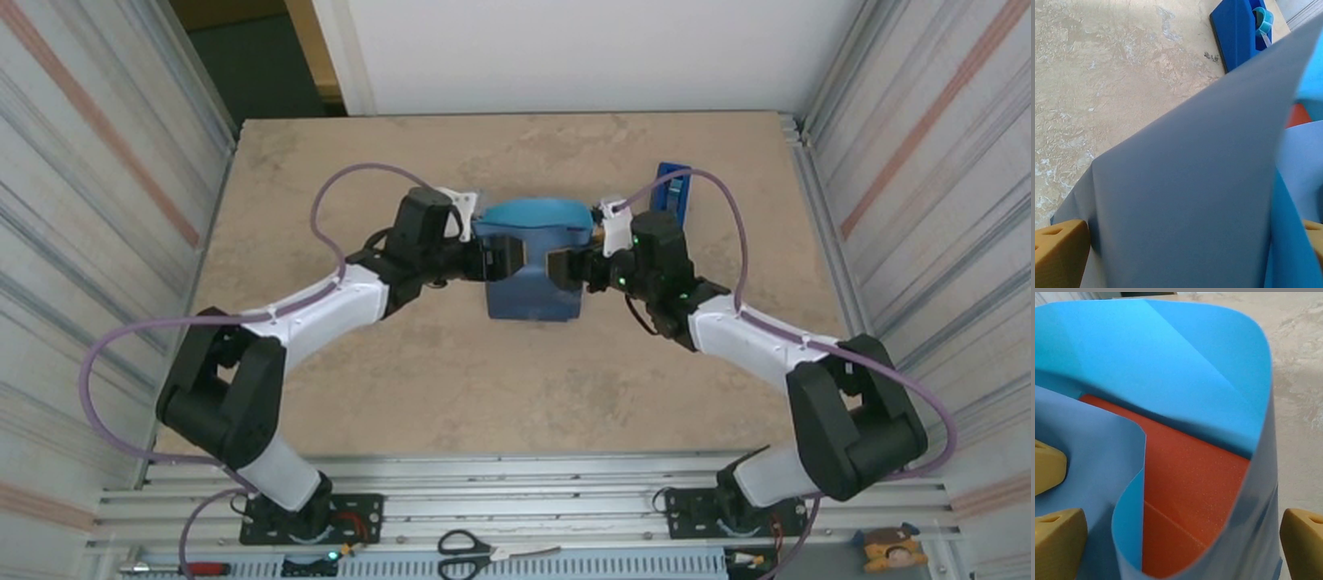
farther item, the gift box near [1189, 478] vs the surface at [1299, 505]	The surface at [1299, 505]
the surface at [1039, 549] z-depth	6.7 cm
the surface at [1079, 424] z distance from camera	12.3 cm
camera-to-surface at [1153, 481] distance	10.5 cm
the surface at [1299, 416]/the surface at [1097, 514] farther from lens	The surface at [1299, 416]
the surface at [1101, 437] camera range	12.0 cm
